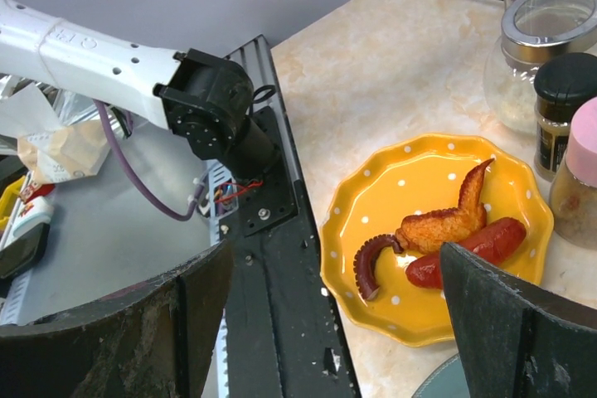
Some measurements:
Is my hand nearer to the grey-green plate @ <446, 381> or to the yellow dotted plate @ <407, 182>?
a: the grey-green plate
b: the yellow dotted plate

a

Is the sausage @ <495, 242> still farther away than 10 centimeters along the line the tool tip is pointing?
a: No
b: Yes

a

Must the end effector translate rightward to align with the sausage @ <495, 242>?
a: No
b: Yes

b

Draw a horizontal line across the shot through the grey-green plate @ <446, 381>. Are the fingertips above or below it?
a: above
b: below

a

